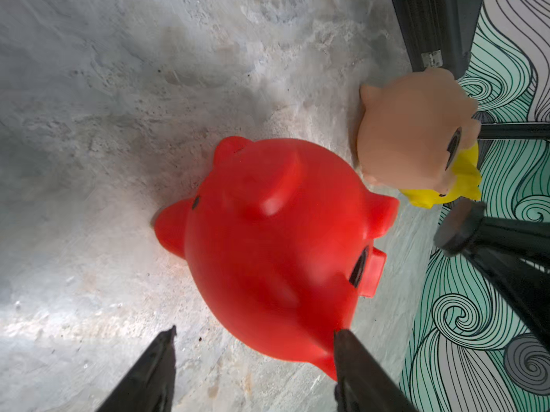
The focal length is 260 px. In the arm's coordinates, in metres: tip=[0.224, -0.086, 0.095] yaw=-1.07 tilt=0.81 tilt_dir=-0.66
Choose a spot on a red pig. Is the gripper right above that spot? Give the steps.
Red pig: pixel (280, 223)
Going straight down, the gripper lands at: (221, 314)
Gap right in the picture ≈ 0.018 m
Gap up in the picture ≈ 0.036 m
Picture right, in the arm's axes = (cos(yaw), sin(yaw)) = (cos(-1.07), sin(-1.07)) = (0.480, -0.877)
Picture up, in the arm's axes = (-sin(yaw), cos(yaw)) = (0.877, 0.480)
Move = gap right * picture right + gap up * picture up = 0.018 * (0.480, -0.877) + 0.036 * (0.877, 0.480) = (0.040, 0.001) m
New position = tip + move = (0.224, -0.086) + (0.040, 0.001) = (0.264, -0.085) m
Distance to move = sqrt(0.040^2 + 0.001^2) = 0.040 m
Lined up (within 0.02 m)? 0.040 >= 0.02, so no
